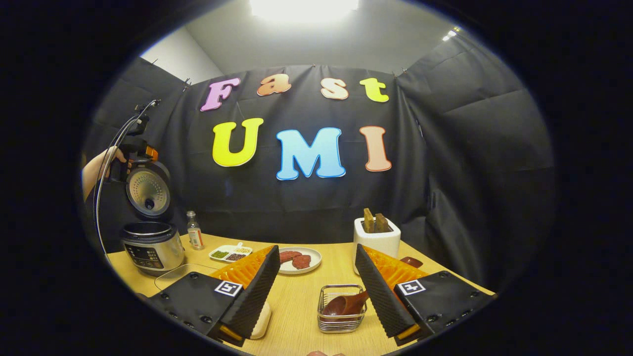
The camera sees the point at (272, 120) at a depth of 793 mm.
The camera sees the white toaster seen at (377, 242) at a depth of 354 mm.
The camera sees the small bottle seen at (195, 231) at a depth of 481 mm.
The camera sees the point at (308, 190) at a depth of 769 mm.
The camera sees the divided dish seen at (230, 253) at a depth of 497 mm.
